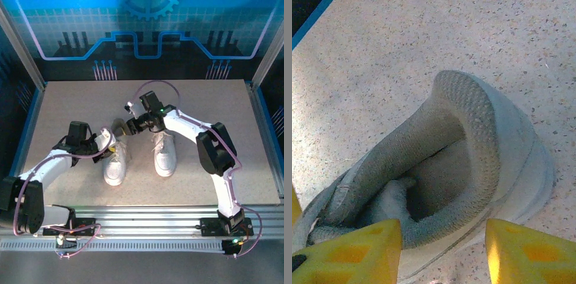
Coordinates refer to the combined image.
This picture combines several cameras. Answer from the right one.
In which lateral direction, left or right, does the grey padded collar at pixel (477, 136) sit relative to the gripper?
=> right
